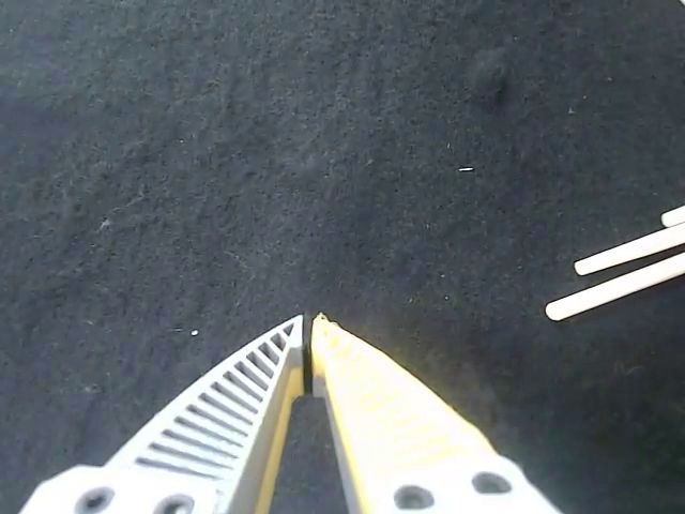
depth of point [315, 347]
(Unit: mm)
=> about 124 mm
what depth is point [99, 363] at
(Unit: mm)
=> about 176 mm
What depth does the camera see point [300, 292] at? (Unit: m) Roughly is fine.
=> about 0.17 m
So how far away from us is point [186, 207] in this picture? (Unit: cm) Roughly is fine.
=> about 19 cm
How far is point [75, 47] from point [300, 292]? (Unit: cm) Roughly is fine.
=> about 17 cm
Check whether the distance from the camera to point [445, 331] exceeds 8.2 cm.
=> yep
